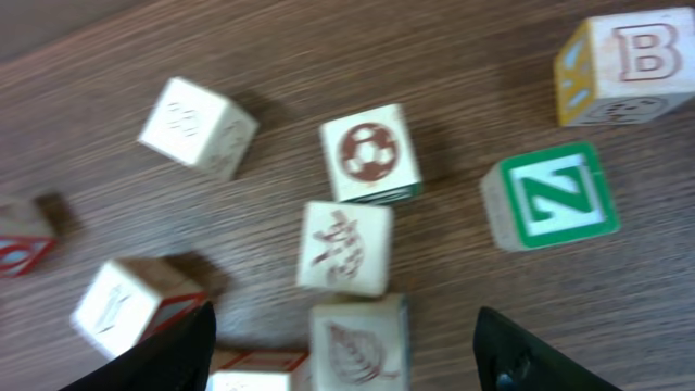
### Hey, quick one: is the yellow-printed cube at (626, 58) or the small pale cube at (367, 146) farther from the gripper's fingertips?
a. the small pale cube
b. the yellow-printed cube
b

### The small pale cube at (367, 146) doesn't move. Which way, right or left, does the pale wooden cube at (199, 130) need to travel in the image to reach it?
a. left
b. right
b

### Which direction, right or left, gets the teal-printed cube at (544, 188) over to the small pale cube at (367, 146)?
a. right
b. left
b

